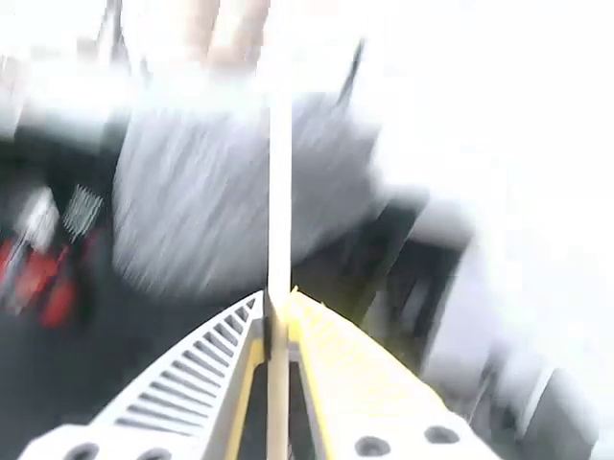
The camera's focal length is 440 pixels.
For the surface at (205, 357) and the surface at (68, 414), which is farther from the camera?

the surface at (68, 414)

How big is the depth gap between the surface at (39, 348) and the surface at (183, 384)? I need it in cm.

around 40.7 centimetres

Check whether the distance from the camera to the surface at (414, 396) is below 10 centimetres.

yep

